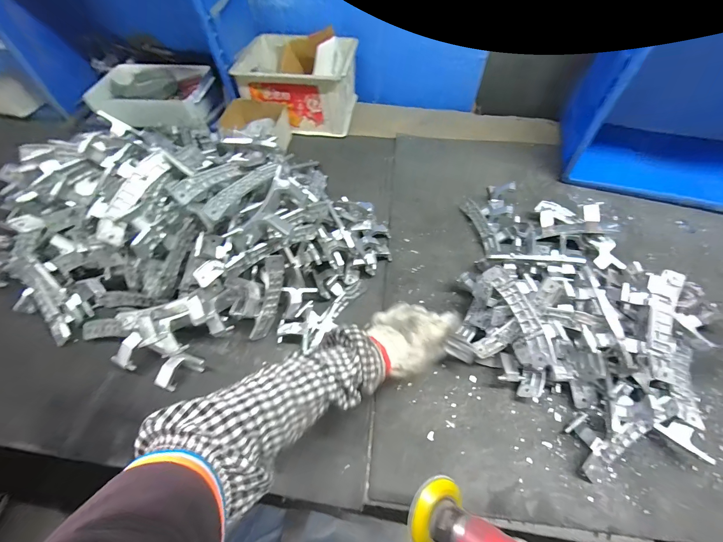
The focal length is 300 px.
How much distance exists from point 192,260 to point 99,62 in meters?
0.864

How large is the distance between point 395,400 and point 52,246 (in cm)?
62.4

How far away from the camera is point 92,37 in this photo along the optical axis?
859mm

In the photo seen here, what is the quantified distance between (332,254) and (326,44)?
1.790 ft

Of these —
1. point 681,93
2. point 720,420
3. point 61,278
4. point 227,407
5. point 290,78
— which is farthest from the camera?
point 681,93

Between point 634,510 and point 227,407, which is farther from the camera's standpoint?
point 634,510

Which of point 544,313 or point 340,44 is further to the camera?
point 340,44

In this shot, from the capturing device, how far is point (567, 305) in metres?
0.474

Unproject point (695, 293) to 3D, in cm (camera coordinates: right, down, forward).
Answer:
(48.7, 3.3, 44.2)

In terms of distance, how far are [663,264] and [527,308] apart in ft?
1.286

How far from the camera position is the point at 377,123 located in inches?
31.62

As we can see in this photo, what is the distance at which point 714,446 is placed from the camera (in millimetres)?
425

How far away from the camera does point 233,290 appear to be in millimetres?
492

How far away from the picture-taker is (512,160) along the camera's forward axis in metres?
0.778

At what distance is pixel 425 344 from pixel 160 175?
0.471 metres

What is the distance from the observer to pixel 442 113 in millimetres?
811

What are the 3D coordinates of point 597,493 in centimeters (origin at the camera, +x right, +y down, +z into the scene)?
(30.8, 29.2, 39.7)

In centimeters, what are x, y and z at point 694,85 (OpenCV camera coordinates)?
(103.4, -57.7, 94.4)

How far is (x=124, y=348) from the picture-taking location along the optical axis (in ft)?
1.525

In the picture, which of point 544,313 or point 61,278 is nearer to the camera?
point 544,313

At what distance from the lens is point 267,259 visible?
0.456m

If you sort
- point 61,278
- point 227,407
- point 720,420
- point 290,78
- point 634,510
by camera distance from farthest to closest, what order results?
1. point 290,78
2. point 61,278
3. point 720,420
4. point 634,510
5. point 227,407

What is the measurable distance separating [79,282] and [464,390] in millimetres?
689
